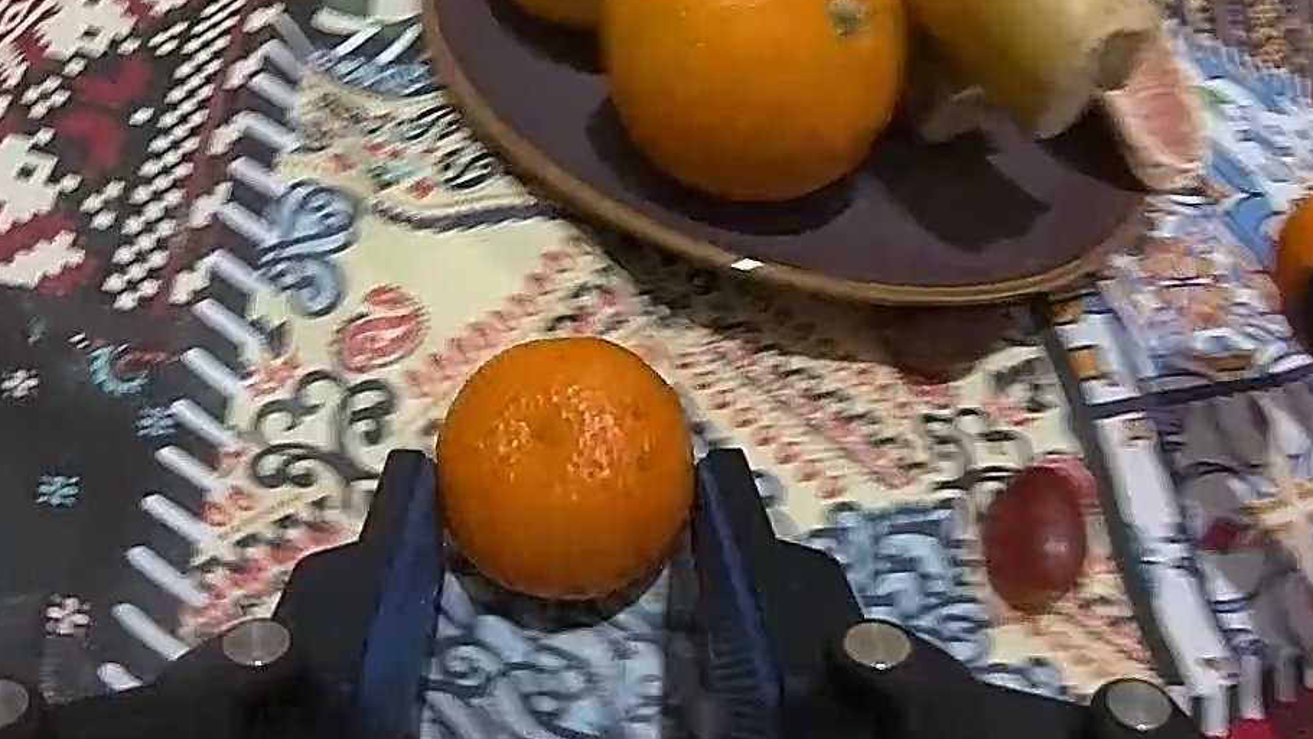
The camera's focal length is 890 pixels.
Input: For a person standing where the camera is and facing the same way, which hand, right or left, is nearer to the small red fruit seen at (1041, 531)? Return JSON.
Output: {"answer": "right"}
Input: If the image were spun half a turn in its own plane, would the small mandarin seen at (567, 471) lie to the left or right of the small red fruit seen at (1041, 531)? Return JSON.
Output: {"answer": "right"}
